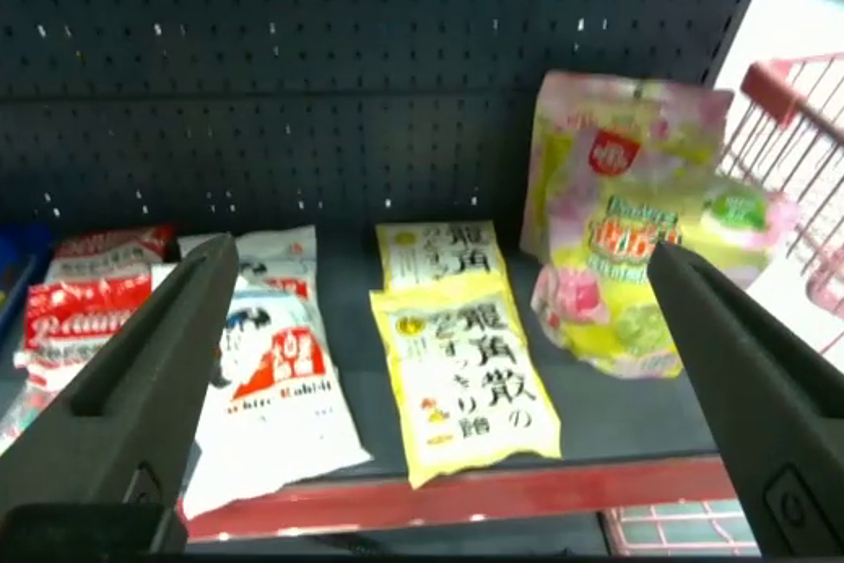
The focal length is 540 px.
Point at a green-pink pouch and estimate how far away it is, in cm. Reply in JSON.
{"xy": [620, 205], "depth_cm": 35.6}
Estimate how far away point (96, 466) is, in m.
0.070
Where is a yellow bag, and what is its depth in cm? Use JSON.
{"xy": [465, 360], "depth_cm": 39.5}
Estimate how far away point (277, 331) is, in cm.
37.1
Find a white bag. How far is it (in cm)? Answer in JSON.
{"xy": [270, 368], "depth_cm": 36.1}
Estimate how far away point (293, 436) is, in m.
0.341
